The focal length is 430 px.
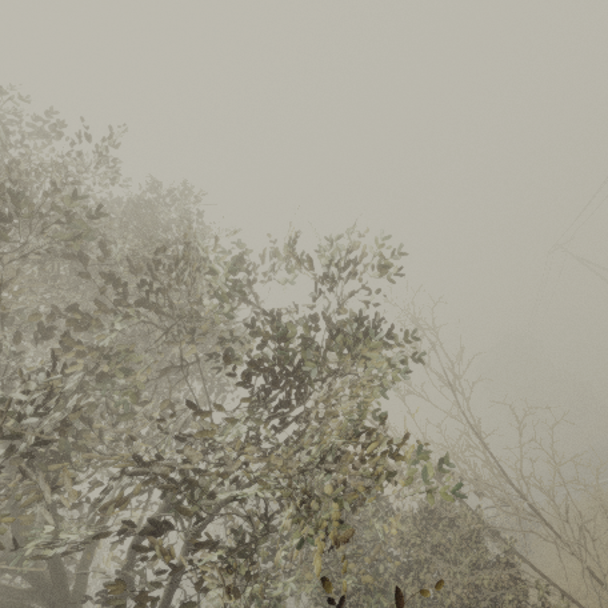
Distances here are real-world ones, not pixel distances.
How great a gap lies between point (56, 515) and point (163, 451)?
160 centimetres

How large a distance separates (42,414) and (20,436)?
30cm

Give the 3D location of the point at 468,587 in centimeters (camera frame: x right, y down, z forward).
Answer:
(368, 620, 1013)

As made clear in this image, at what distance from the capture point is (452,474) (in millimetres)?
11959

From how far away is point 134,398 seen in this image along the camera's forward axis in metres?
5.09

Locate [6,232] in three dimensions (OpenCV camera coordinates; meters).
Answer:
(-3.31, -0.83, 4.81)

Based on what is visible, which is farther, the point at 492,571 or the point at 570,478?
the point at 570,478

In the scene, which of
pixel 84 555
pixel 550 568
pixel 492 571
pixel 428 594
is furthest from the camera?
pixel 550 568

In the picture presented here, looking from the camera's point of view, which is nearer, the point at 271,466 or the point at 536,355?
the point at 271,466

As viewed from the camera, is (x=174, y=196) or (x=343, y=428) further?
(x=174, y=196)

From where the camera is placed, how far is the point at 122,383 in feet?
25.3

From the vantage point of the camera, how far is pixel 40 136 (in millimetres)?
8419

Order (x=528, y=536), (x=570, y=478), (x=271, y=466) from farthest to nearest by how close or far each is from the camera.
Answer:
(x=570, y=478)
(x=528, y=536)
(x=271, y=466)

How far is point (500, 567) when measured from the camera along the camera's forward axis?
1066 cm

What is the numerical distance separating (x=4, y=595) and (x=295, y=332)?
20.1 feet

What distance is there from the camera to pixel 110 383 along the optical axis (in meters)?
5.21

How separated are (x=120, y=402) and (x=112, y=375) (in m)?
0.79

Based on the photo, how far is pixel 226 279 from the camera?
4.78 meters

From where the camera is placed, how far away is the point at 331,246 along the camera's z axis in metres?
6.46
